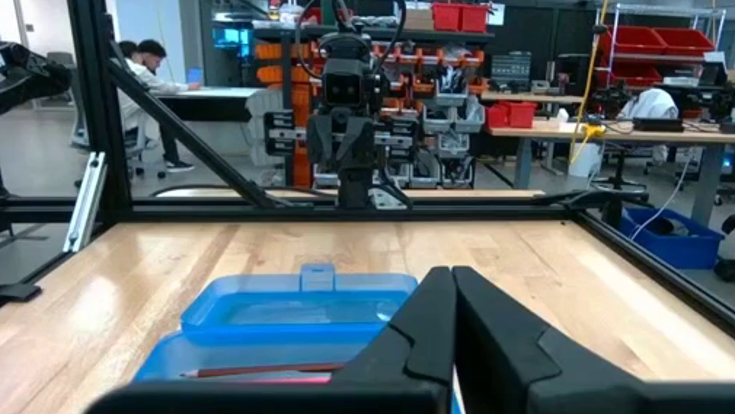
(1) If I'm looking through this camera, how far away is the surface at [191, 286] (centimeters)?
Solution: Approximately 53.8 centimeters.
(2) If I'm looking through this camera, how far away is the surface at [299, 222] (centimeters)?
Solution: Approximately 74.4 centimeters.
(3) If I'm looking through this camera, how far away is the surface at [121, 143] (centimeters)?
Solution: Approximately 70.6 centimeters.
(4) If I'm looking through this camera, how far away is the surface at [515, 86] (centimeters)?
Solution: Approximately 376.1 centimeters.
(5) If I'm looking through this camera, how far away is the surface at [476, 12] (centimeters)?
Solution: Approximately 204.5 centimeters.
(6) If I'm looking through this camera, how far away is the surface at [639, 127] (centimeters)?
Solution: Approximately 235.6 centimeters.
